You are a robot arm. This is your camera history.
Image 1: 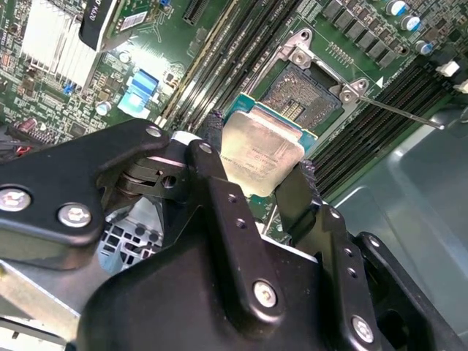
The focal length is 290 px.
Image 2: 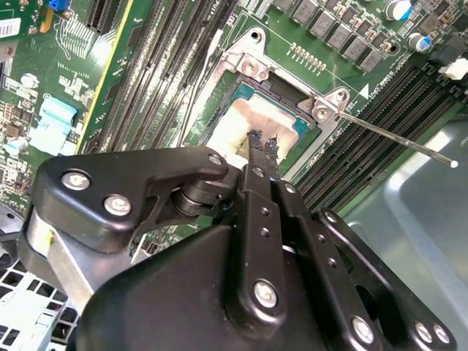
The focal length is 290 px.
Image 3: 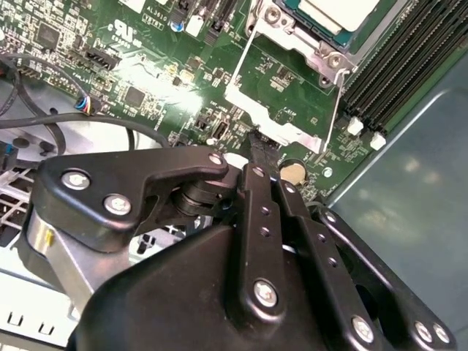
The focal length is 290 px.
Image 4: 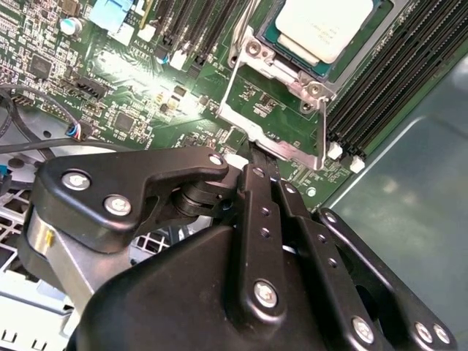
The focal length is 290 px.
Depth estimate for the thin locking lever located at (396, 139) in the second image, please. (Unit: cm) 11.7 cm from the camera.
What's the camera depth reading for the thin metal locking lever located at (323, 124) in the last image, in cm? Estimated at 18.9 cm.
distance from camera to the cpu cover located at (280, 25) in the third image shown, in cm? The cpu cover located at (280, 25) in the third image shown sits about 16.5 cm away.
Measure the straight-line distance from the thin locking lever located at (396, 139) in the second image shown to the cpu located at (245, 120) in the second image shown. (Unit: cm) Best guess: 7.4 cm.
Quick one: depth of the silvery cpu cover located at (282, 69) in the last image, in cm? 17.6 cm.
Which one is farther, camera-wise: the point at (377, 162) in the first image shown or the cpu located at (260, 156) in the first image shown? Looks like the point at (377, 162) in the first image shown.
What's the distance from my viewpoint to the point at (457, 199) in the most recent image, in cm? Roughly 14.4 cm.
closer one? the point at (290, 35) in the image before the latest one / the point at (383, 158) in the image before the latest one The nearer one is the point at (290, 35) in the image before the latest one.
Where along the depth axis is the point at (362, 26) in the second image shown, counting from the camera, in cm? 13.7 cm or so.
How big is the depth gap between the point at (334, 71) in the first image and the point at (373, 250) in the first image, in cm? 9.5 cm farther.
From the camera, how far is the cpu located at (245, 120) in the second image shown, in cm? About 15.9 cm from the camera.
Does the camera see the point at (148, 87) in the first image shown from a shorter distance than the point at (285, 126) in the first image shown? no
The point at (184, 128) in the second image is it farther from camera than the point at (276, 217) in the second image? yes
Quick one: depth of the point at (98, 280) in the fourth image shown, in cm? 6.3 cm or so.
